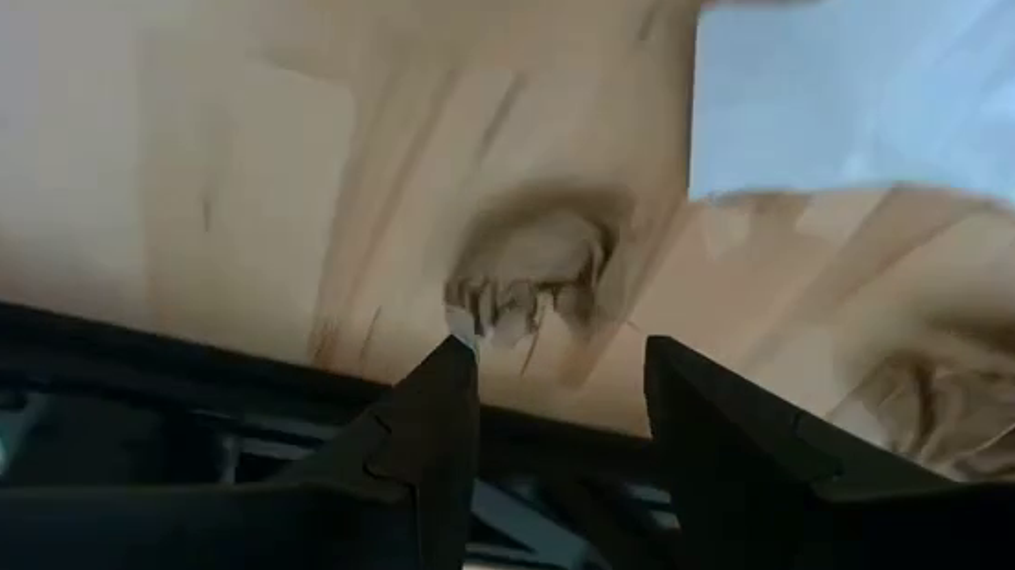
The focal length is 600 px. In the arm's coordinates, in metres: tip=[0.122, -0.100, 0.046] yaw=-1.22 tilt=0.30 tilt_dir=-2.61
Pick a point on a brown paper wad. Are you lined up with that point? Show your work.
Brown paper wad: at (537, 269)
Going straight down, the gripper lands at: (543, 211)
Gap right in the picture ≈ -0.001 m
Gap up in the picture ≈ -0.018 m
Picture right, in the arm's axes = (cos(yaw), sin(yaw)) = (cos(-1.22), sin(-1.22)) = (0.344, -0.939)
Picture up, in the arm's axes = (-sin(yaw), cos(yaw)) = (0.939, 0.344)
Move = gap right * picture right + gap up * picture up = -0.001 * (0.344, -0.939) + (-0.018) * (0.939, 0.344) = (-0.017, -0.005) m
Goal = tip + move = (0.122, -0.100) + (-0.017, -0.005) = (0.105, -0.105) m
Length of the move = sqrt((-0.017)^2 + (-0.005)^2) = 0.018 m
Lined up (within 0.02 m)? 0.018 < 0.02, so yes
